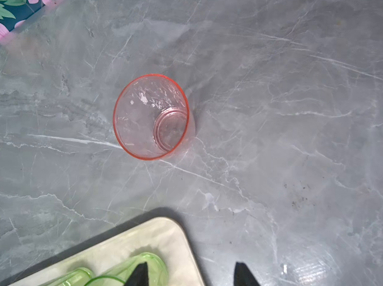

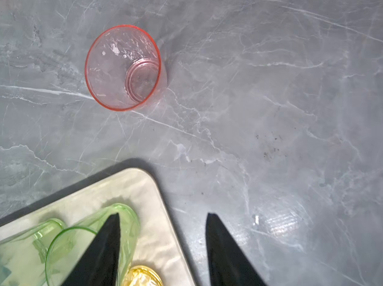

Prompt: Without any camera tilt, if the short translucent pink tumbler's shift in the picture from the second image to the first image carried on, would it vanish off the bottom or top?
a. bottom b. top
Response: a. bottom

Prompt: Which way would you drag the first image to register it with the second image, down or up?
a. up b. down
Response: a. up

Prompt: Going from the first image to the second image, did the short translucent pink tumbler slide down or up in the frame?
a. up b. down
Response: a. up

